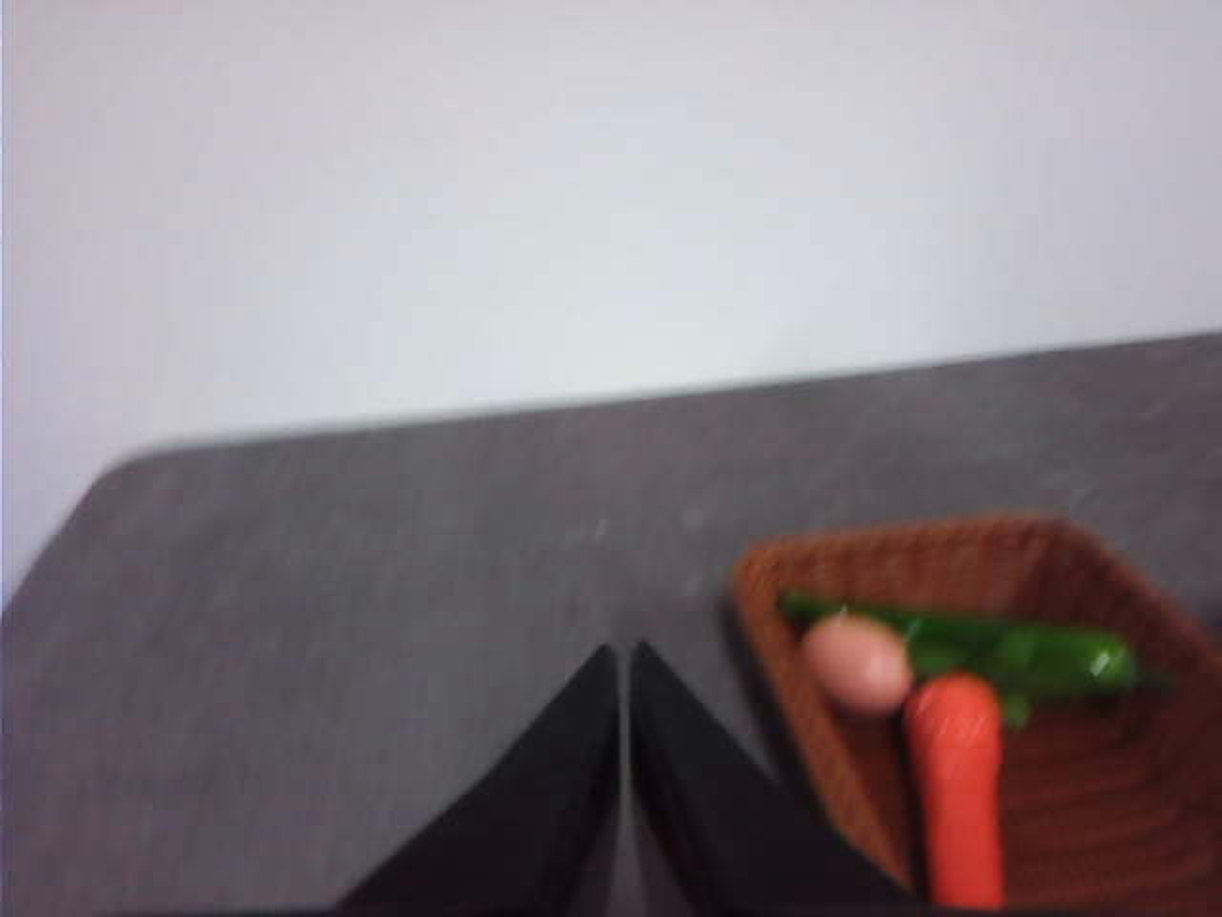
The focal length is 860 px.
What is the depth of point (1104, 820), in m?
0.370
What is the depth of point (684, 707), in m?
0.100
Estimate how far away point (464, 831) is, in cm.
7.7
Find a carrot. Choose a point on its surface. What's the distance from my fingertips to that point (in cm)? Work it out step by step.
Where the fingertips would meet: pixel (632, 668), depth: about 12.3 cm
Carrot: pixel (951, 715), depth: about 37.3 cm
Forward = object depth - fingertip depth = 37.3 - 12.3 = 25.0 cm
Right of the fingertips: about 13.9 cm
Down from the fingertips: about 8.0 cm
Straight-line distance = sqrt(forward^2 + right^2 + down^2) = sqrt(25.0^2 + 13.9^2 + 8.0^2) = 29.7 cm
